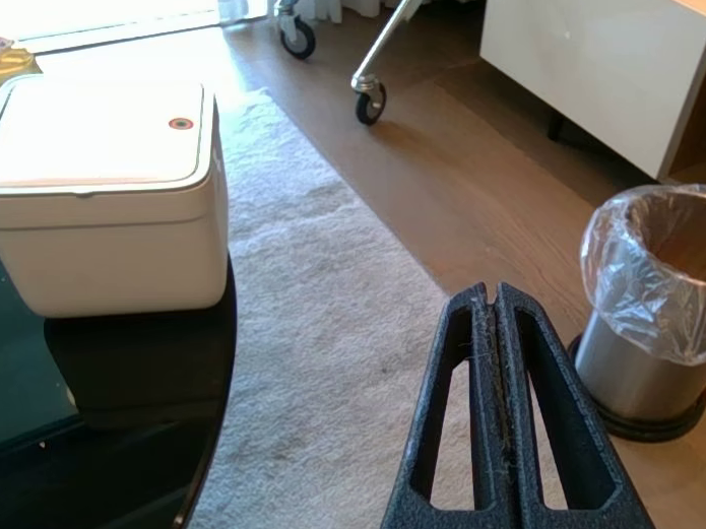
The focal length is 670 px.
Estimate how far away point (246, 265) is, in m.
1.189
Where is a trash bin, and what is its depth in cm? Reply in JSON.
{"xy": [675, 300], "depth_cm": 77.1}
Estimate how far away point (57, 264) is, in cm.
43.9
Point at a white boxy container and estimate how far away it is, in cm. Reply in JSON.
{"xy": [92, 173], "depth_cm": 41.5}
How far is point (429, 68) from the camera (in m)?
1.771
